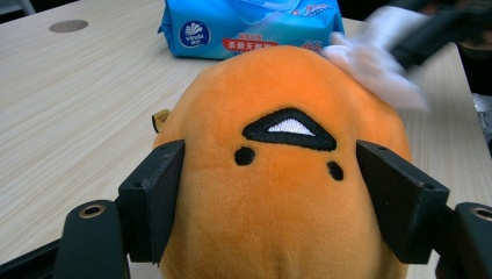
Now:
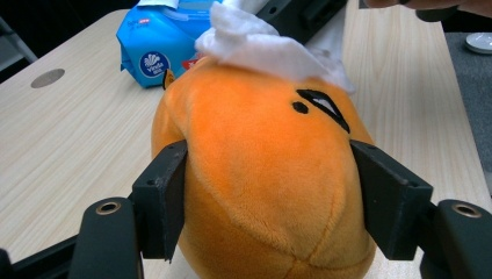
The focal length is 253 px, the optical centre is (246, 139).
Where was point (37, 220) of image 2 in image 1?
[50, 157]
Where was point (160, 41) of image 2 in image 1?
[208, 12]
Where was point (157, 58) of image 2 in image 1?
[199, 29]
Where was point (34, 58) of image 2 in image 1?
[32, 12]
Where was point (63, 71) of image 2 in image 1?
[86, 23]
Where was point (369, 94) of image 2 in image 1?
[398, 109]
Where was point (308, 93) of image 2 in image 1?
moved
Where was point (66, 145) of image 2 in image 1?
[87, 92]
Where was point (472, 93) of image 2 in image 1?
hidden
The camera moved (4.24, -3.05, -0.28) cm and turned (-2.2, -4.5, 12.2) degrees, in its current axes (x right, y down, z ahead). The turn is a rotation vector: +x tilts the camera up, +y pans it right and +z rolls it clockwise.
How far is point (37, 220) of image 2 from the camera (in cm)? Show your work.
Match in image 1: (50, 157)
Lens distortion: small
Corrected for the turn = (50, 157) rotated by (2.2, 4.5, -12.2) degrees = (87, 183)
Parallax in x = 87 − 37 = 50 px
Pixels from centre = 87 − 246 = -159 px
Depth = (focal length × move right − pixels from centre × move ahead) / parallax = (253 × 4.24 − (-159) × (-0.28)) / 50 = (1072.72 − 44.52) / 50 = 1028.2 / 50 = 20.6 cm
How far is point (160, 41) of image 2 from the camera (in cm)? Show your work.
Match in image 1: (208, 12)
Lens distortion: small
Corrected for the turn = (208, 12) rotated by (2.2, 4.5, -12.2) degrees = (200, 10)
Parallax in x = 200 − 160 = 40 px
Pixels from centre = 200 − 246 = -46 px
Depth = (focal length × move right − pixels from centre × move ahead) / parallax = (253 × 4.24 − (-46) × (-0.28)) / 40 = (1072.72 − 12.88) / 40 = 1059.84 / 40 = 26.5 cm
